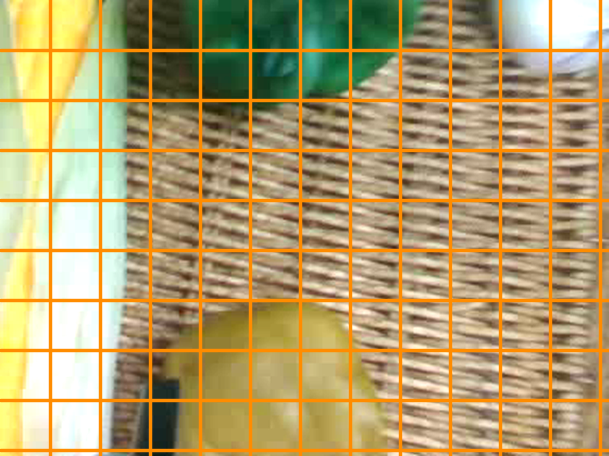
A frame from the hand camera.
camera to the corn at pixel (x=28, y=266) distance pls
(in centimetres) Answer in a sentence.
In this image, the depth of the corn at pixel (x=28, y=266) is roughly 22.7cm.

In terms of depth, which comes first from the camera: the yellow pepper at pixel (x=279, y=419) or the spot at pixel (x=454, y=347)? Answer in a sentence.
Comparing how far the yellow pepper at pixel (x=279, y=419) and the spot at pixel (x=454, y=347) are from the camera, the nearer is the yellow pepper at pixel (x=279, y=419).

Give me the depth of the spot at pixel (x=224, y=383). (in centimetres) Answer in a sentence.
Along the camera's viewing axis, the spot at pixel (x=224, y=383) is 23.1cm out.

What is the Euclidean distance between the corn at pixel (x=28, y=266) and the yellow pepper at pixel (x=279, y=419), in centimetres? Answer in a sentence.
The direct distance between the corn at pixel (x=28, y=266) and the yellow pepper at pixel (x=279, y=419) works out to 6.9cm.

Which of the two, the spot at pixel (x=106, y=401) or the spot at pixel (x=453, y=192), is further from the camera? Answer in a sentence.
In this photo, of the spot at pixel (x=106, y=401) and the spot at pixel (x=453, y=192), the more distant one is the spot at pixel (x=453, y=192).

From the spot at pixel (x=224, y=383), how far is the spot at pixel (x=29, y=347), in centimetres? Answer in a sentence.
Going straight from the spot at pixel (x=224, y=383) to the spot at pixel (x=29, y=347) covers 4.6cm.

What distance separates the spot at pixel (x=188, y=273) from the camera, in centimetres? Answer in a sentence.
The camera's distance to the spot at pixel (x=188, y=273) comes out to 27.8cm.

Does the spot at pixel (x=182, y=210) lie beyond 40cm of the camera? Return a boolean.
False

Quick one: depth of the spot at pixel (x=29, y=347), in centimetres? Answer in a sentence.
From the lens, the spot at pixel (x=29, y=347) is about 22.5cm away.

